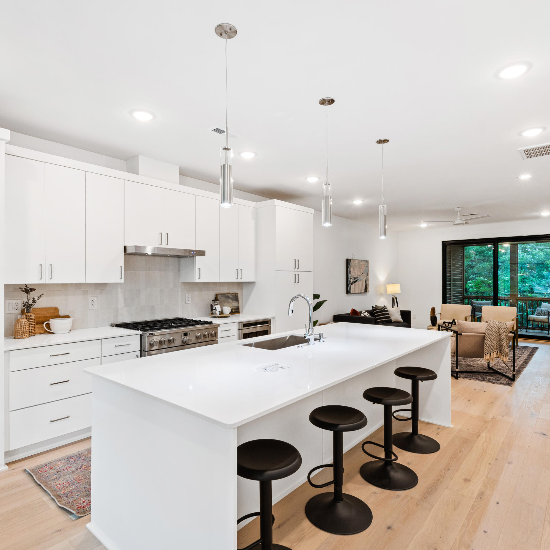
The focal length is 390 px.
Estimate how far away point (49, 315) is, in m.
3.332
